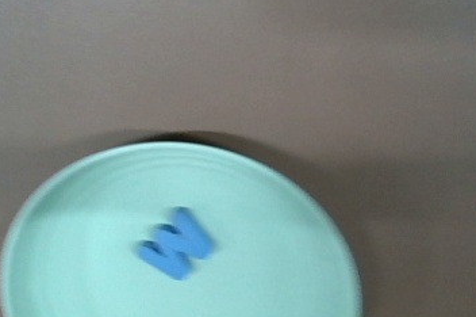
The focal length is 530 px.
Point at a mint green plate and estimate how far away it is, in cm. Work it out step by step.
Location: (264, 310)
Edge pixels: (0, 293), (359, 293)
Span in the image = 359 - 0 = 359 px
True span ≈ 19.8 cm
Depth = focal length × true span / span in the image = 530 × 19.8 / 359 = 29.2 cm
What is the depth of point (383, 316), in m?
0.33
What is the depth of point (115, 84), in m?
0.28
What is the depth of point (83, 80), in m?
0.28
